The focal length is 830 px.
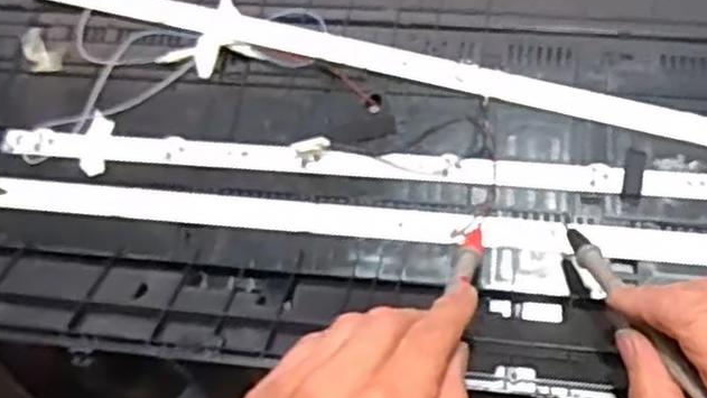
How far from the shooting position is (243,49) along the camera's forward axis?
54.3cm

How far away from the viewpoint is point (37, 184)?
0.53m

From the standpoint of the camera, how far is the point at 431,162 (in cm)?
48.8

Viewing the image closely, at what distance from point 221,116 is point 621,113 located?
0.807 ft

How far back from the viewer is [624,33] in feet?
1.63

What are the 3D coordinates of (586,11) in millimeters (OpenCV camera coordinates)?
(149, -120, 509)

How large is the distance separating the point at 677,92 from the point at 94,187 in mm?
357

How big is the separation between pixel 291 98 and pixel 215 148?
0.06 metres

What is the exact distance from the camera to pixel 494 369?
41.5cm

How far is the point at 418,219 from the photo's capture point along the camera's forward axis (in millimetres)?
480

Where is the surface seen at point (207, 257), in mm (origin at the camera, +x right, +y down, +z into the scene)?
(-81, 32, 494)

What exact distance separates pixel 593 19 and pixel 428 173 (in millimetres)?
147

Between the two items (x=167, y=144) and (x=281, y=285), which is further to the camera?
(x=167, y=144)

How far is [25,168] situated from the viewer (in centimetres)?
53.5

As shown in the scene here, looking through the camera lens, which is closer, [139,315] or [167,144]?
[139,315]

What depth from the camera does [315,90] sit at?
52.4 cm

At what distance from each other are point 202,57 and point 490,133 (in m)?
0.20

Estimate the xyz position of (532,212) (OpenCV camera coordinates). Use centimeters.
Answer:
(10.4, 0.7, 47.4)

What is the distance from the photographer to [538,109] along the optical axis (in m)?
0.49

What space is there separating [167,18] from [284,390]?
0.31 m
